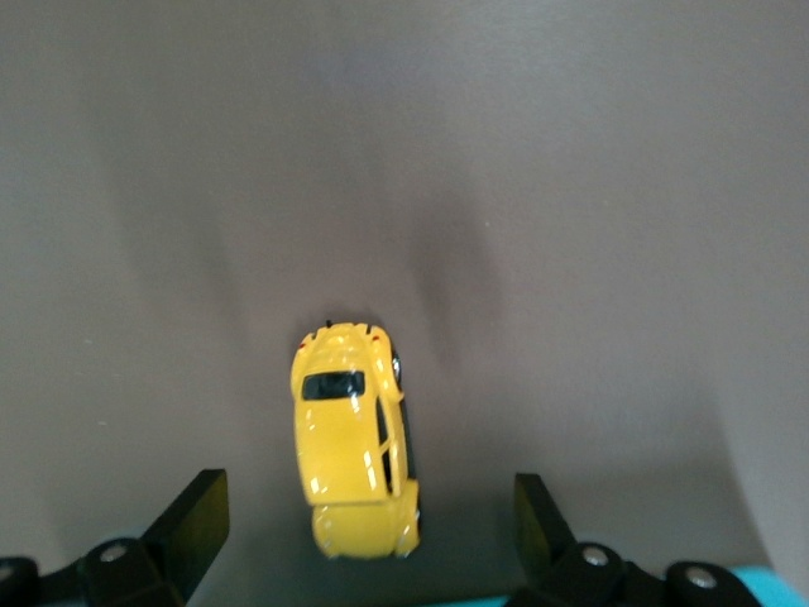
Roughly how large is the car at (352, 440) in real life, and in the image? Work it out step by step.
Real size ≈ 9.8 cm
Edges: (335, 324), (370, 558)
Apparent size = √((370 − 335)² + (558 − 324)²) = 237 px
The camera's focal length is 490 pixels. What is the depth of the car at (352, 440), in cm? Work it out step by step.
Depth = focal length × real size ÷ apparent size = 490 × 9.8 ÷ 237 = 20.3 cm
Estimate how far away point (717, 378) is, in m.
0.20
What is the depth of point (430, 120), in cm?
20.0
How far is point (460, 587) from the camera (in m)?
0.23
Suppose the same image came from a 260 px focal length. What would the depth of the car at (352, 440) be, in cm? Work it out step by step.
Depth = focal length × real size ÷ apparent size = 260 × 9.8 ÷ 237 = 10.8 cm
